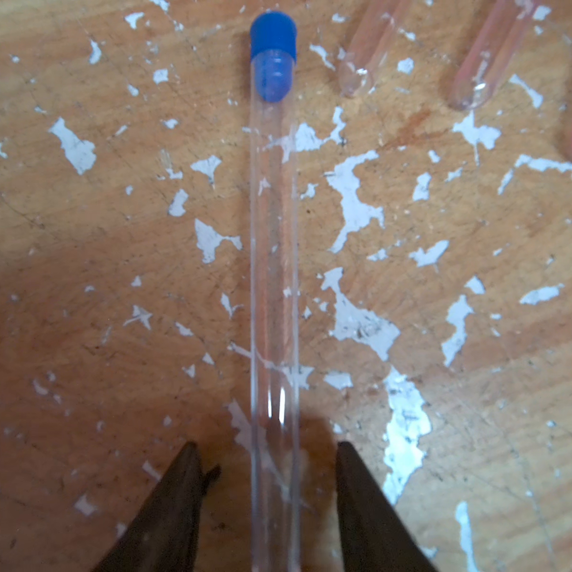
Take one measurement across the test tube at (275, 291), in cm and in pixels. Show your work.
Actual size ~ 1.5 cm
Edges: (250, 292), (299, 291)
Apparent size = sqrt((299 - 250)**2 + (292 - 291)**2) = 49 px
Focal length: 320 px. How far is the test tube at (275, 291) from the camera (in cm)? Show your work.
Depth = focal length * actual size / apparent size = 320 * 1.5 / 49 = 9.8 cm
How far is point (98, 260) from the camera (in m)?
0.100
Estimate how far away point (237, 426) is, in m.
0.097
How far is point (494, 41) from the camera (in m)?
0.119
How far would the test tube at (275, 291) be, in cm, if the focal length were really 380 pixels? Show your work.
Depth = focal length * actual size / apparent size = 380 * 1.5 / 49 = 11.6 cm
